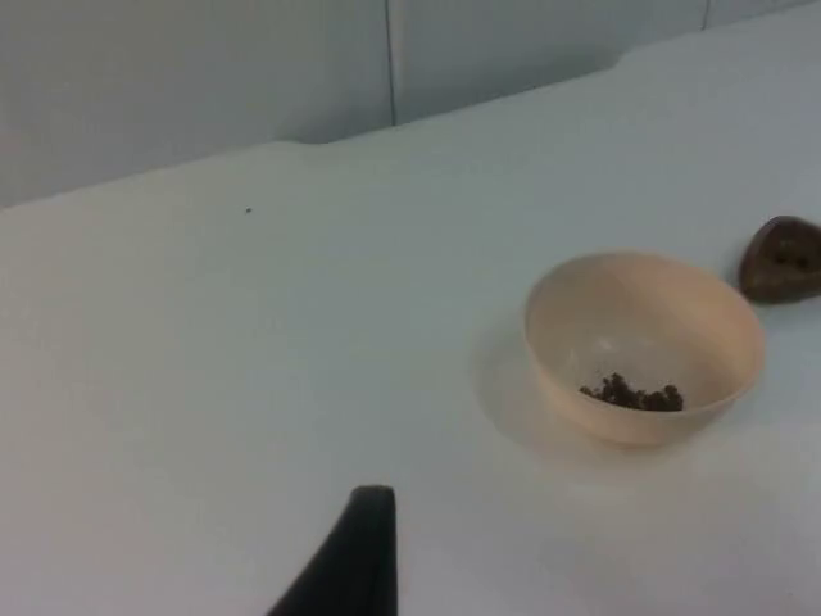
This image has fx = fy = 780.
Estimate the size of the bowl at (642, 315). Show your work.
True size ≈ 14.4 cm
Opposite edges: (538, 375), (754, 313)
Apparent size = √((754 − 538)² + (375 − 313)²) = 225 px
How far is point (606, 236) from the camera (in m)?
0.667
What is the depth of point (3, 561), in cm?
45.8
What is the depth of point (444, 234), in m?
0.673
